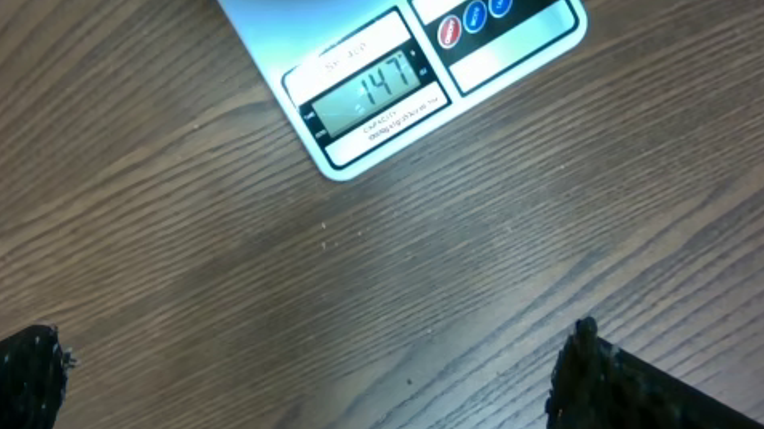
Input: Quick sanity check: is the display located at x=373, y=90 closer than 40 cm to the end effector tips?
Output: Yes
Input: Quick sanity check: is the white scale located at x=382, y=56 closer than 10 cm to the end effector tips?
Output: No
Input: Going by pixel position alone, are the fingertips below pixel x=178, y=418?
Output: No
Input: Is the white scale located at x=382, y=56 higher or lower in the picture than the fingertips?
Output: Higher
